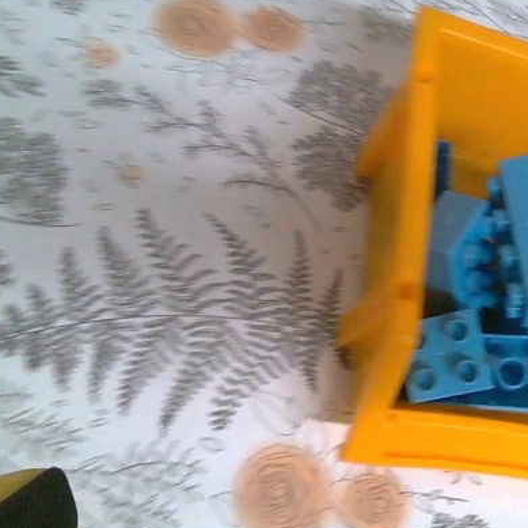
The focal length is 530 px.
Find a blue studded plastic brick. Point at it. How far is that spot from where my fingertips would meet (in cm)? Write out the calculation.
Where the fingertips would meet: pixel (328, 491), depth ≈ 9.4 cm
Blue studded plastic brick: pixel (447, 368), depth ≈ 20.6 cm
Forward = object depth − fingertip depth = 20.6 − 9.4 = 11.2 cm
Right of the fingertips ≈ 4.8 cm
Down from the fingertips ≈ -0.7 cm
Distance = √(forward² + right² + down²) = √(11.2² + 4.8² + (-0.7)²) = 12.2 cm
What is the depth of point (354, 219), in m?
0.27
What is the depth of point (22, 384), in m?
0.21
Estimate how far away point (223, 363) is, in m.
0.23
